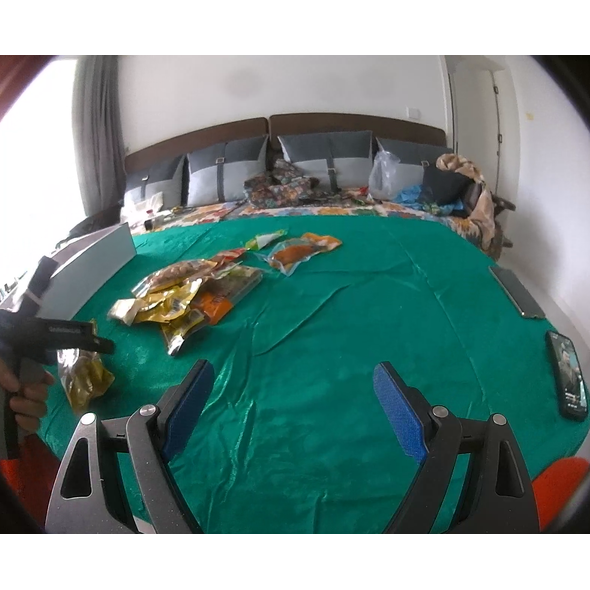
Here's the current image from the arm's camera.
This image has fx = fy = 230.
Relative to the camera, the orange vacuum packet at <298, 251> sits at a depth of 40.8 cm.
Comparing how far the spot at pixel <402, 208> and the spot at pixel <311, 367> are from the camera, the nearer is the spot at pixel <311, 367>.
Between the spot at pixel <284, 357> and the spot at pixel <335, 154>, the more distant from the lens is the spot at pixel <335, 154>.
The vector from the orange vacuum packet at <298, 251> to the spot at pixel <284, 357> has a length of 22.9 cm.
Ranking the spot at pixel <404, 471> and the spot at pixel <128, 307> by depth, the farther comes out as the spot at pixel <128, 307>.
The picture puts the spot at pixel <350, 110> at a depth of 116.9 cm.
